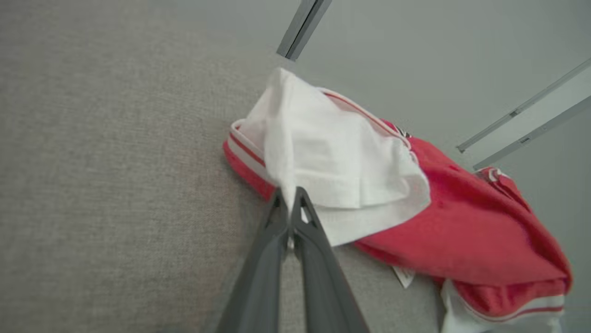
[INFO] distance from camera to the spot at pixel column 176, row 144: 138mm
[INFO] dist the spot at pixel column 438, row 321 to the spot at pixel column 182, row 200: 224mm
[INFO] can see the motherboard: no
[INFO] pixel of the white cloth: column 323, row 166
